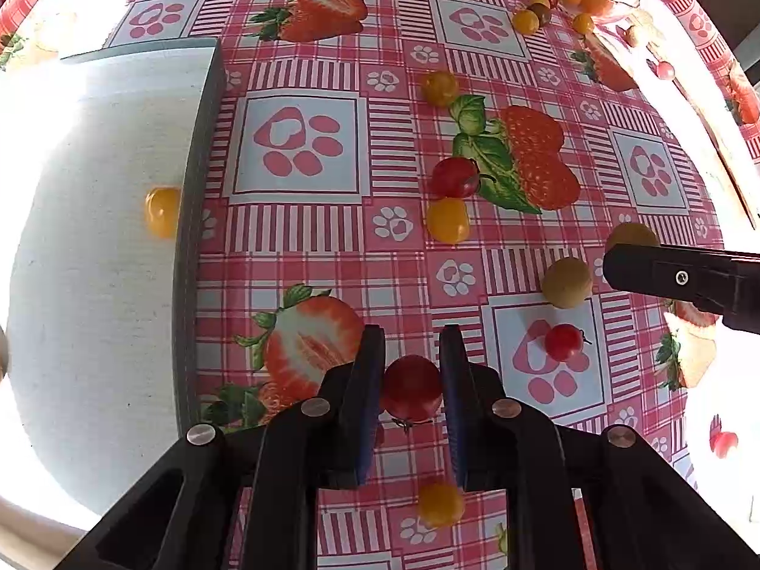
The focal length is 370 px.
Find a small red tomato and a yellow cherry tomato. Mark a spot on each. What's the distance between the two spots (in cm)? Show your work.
Small red tomato: at (410, 382), depth ≈ 11.2 cm
Yellow cherry tomato: at (447, 221), depth ≈ 17.3 cm
Gap across the image ≈ 5.6 cm
Depth gap = 17.3 - 11.2 = 6.1 cm
Straight-line distance = sqrt(gap across the image^2 + depth gap^2) = sqrt(5.6^2 + 6.1^2) = 8.3 cm
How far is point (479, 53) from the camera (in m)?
0.242
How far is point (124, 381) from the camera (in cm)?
12.4
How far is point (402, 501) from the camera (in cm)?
14.0
